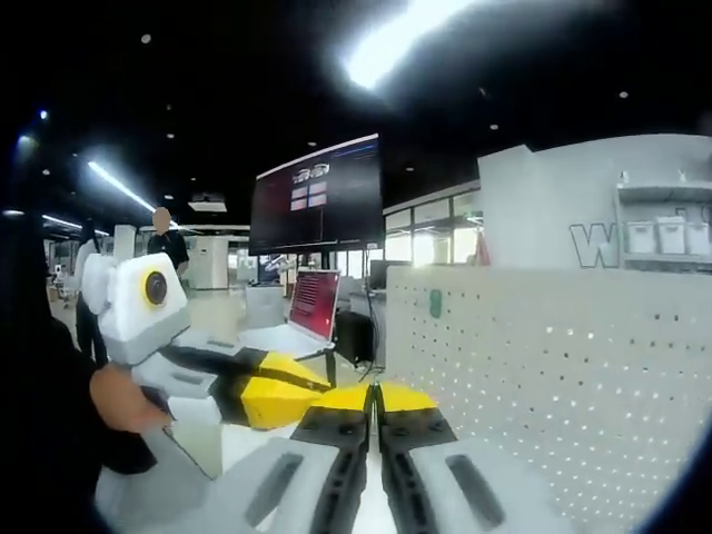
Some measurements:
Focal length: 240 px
Estimate the true distance between pixel (355, 339) and pixel (323, 112).
Answer:
2.52 m
Camera distance of pixel (472, 221)?
Answer:
3.58 m
How much extra depth does pixel (234, 285) have over pixel (176, 327)?
Answer:
4.78 m
